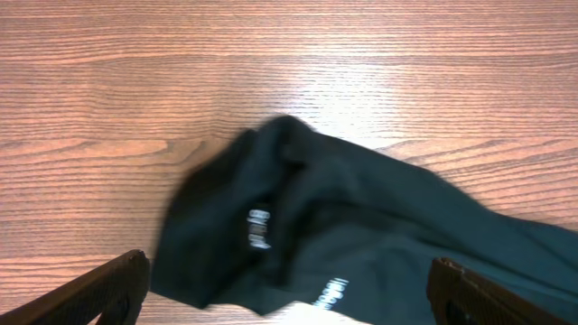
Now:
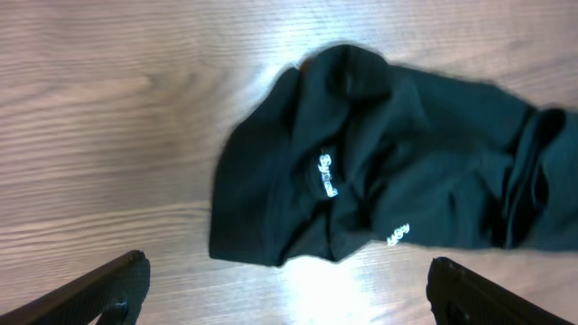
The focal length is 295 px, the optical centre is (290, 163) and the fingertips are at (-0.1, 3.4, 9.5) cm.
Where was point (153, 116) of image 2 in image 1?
[164, 173]
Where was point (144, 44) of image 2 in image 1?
[166, 114]
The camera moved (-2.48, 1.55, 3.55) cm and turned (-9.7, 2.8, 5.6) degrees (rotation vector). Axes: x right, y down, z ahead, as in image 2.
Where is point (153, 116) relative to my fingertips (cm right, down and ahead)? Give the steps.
In image 1: (164, 173)
Lens distortion: small
Without the rotation = (164, 173) rotated by (9.7, -2.8, -5.6) degrees = (145, 136)
Disparity in y = 136 − 116 = 20 px
Pixels from centre = 136 − 163 = -27 px
Depth = (focal length × move down − pixels from centre × move ahead) / disparity = (295 × 1.55 − (-27) × 3.55) / 20 = (457.25 − (-95.85)) / 20 = 553.1 / 20 = 27.7 cm
Right of the camera = (x − centre x) × depth / focal length = (153 − 290) × 27.7 / 295 = -12.9 cm
Down from the camera = (y − centre y) × depth / focal length = (116 − 163) × 27.7 / 295 = -4.4 cm
Offset = (right, down, depth) − fingertips = (-12.9, -4.4, 27.7) − (-0.1, 3.4, 9.5) = (-12.8, -7.8, 18.2) cm
Between the fingers? no
